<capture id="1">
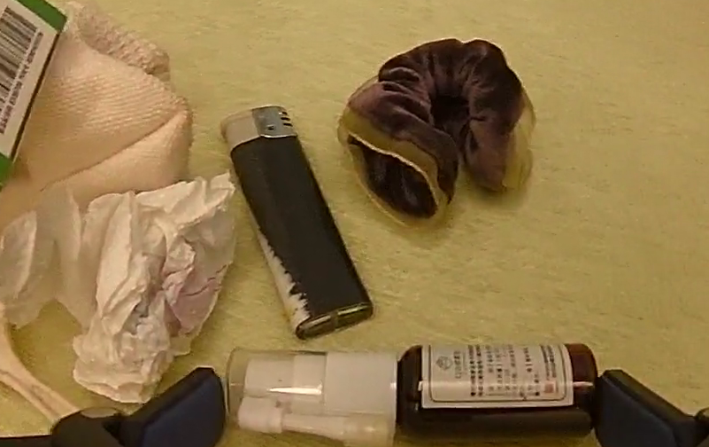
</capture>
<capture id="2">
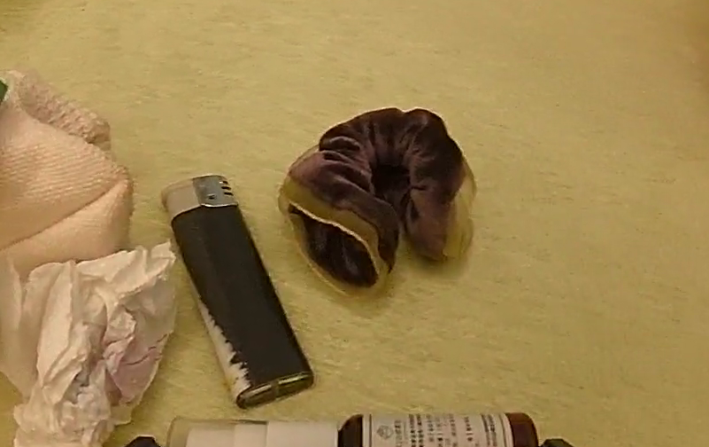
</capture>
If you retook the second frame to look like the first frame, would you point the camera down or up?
down
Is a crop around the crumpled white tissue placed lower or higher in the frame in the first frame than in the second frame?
higher
